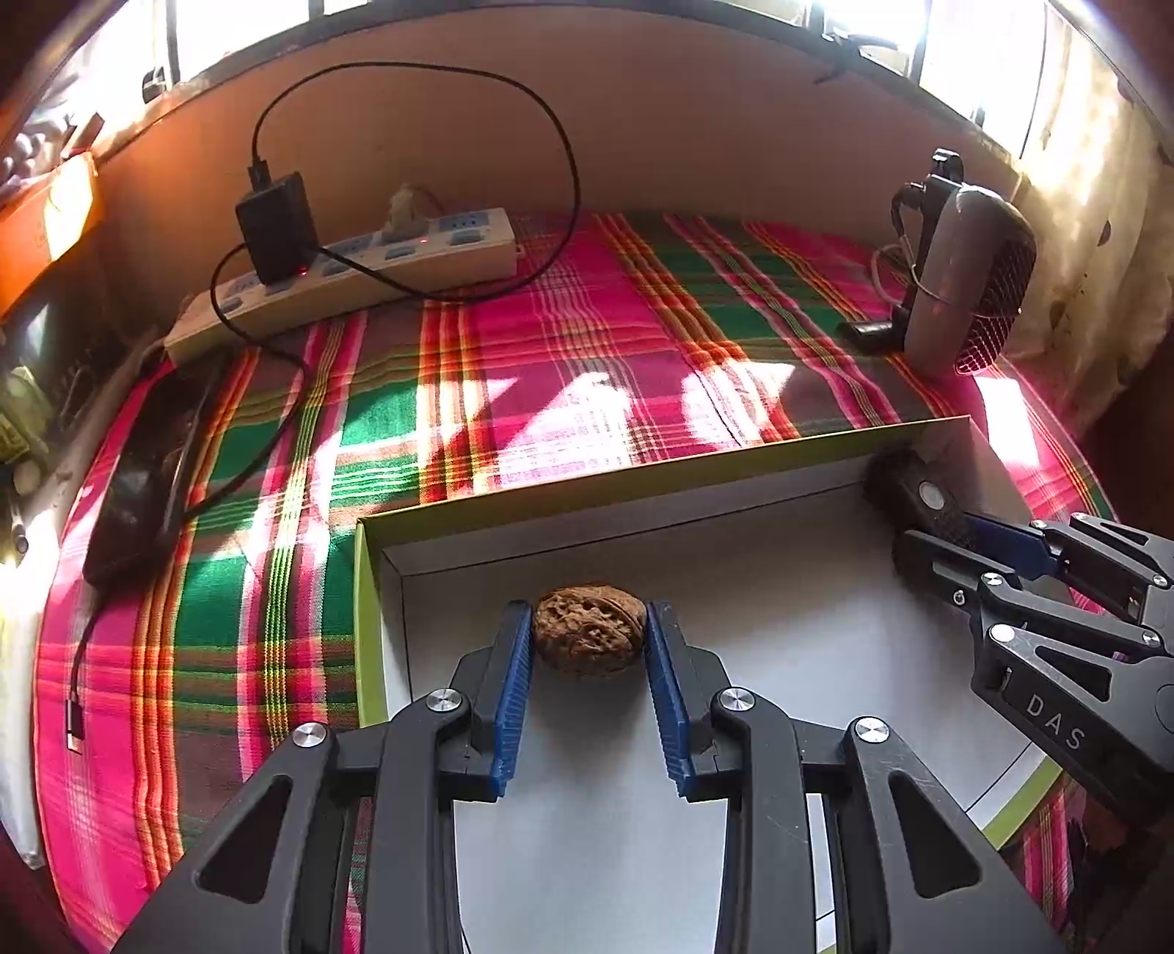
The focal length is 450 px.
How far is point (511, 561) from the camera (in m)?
0.139
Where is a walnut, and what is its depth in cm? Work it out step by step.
Pixel: (588, 630)
Edge pixels: (585, 675), (592, 585)
Apparent span = sqrt((592 - 585)^2 + (675 - 585)^2) = 90 px
Physical span ≈ 2.3 cm
Distance = focal length * physical span / apparent span = 450 * 2.3 / 90 = 11.5 cm
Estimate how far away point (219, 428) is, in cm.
17.6
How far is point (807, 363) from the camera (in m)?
0.214
